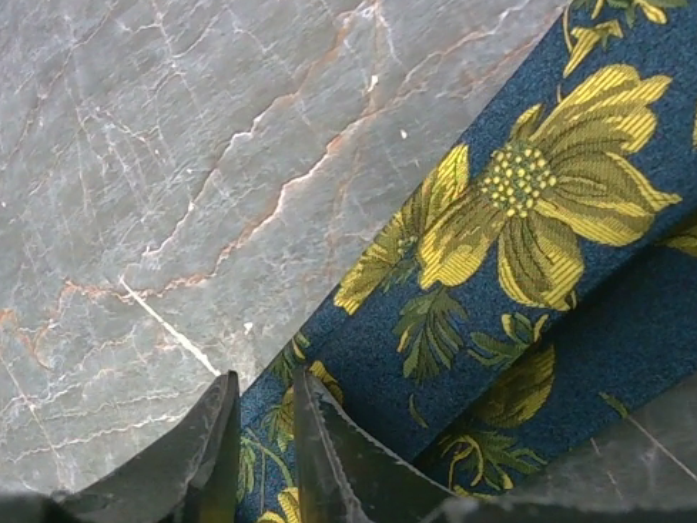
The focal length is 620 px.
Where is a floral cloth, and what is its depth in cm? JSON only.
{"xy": [647, 204], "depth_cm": 9.2}
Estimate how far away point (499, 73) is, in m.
0.121
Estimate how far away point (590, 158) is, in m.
0.096
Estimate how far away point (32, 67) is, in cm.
22.1
